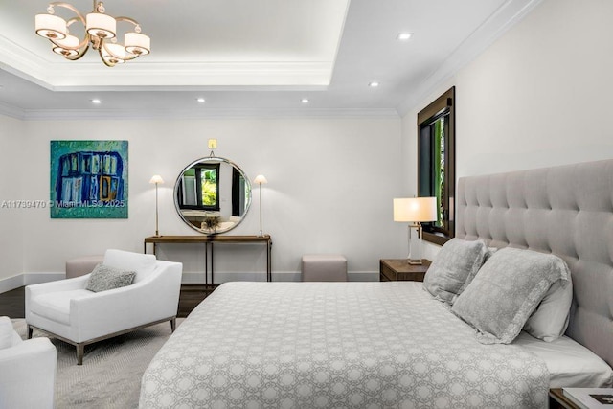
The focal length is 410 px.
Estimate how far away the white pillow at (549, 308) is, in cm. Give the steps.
Opposite edges: (571, 281), (532, 337)
True size ≈ 30.9 cm
Size in the image = sqrt((571 - 532)^2 + (337 - 281)^2) = 68 px
Distance from the camera = focal length * true size / size in the image = 410 * 30.9 / 68 = 186.3 cm
